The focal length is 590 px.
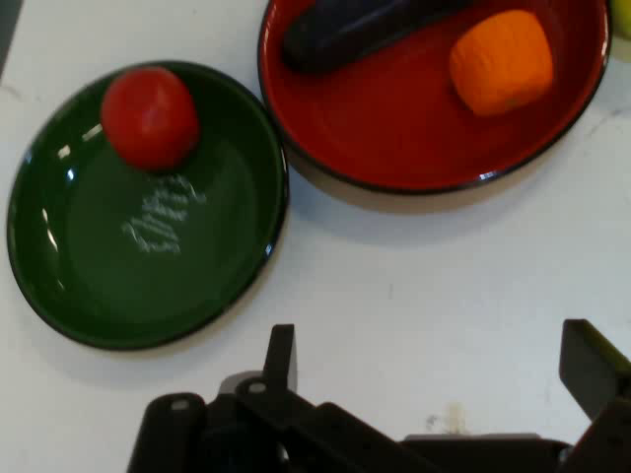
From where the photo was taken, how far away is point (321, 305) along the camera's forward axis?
418mm

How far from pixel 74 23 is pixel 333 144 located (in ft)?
0.928

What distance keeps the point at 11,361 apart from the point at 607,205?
44.5 centimetres

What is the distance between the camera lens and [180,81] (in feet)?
1.512

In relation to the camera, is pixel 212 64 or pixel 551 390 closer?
pixel 551 390

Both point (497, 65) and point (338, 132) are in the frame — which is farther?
point (338, 132)

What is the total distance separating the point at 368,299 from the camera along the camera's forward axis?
1.351ft

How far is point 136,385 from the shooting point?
0.431m

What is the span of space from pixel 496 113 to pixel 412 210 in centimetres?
8.7

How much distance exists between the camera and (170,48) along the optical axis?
1.685 feet

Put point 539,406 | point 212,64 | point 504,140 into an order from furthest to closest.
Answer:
point 212,64 → point 504,140 → point 539,406

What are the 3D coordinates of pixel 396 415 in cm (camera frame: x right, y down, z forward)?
(5.2, 11.6, 38.5)

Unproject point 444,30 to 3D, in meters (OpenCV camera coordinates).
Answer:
(0.098, -0.158, 0.459)

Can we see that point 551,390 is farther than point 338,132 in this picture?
No

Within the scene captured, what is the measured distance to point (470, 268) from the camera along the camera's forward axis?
15.83 inches

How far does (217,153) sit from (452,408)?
257mm

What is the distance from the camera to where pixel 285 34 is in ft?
1.476

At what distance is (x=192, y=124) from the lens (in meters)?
0.453

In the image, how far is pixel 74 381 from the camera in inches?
17.45

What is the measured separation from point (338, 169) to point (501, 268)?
12.8 centimetres

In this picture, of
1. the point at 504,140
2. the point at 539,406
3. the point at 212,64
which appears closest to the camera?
the point at 539,406

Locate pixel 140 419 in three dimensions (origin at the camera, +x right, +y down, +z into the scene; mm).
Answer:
(-124, 129, 423)

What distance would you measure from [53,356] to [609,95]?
17.51 inches
